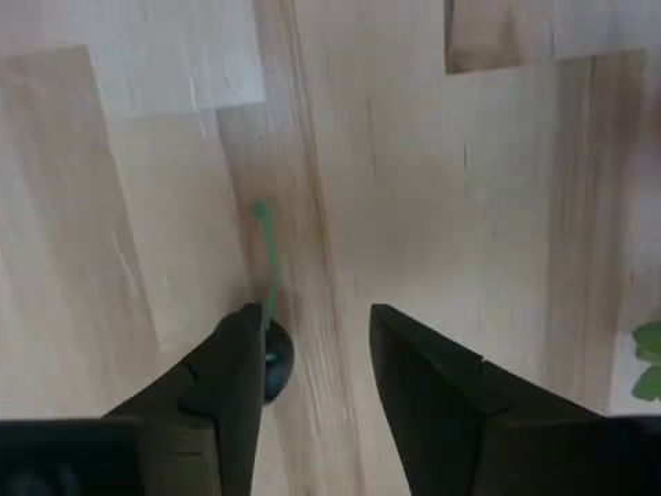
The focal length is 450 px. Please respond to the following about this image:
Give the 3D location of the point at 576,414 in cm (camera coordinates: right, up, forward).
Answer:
(3.4, -2.3, 6.5)

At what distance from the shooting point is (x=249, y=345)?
0.08 metres

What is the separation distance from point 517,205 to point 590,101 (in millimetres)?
29

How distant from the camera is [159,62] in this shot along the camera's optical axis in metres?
0.11

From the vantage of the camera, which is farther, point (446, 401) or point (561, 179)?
point (561, 179)

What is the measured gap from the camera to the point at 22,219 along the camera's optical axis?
122 mm

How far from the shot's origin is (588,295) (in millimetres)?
129

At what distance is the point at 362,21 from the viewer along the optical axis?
4.14 inches

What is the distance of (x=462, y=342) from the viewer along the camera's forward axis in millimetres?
135

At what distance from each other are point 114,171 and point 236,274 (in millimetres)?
44

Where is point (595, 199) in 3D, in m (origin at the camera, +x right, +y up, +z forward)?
(0.067, 0.012, 0.120)

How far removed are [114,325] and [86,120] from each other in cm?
6.3

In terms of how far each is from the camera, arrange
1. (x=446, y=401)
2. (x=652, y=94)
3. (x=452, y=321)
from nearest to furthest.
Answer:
(x=446, y=401) → (x=652, y=94) → (x=452, y=321)

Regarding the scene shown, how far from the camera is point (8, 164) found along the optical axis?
116mm

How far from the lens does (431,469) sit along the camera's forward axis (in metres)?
0.08

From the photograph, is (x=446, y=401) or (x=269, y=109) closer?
(x=446, y=401)
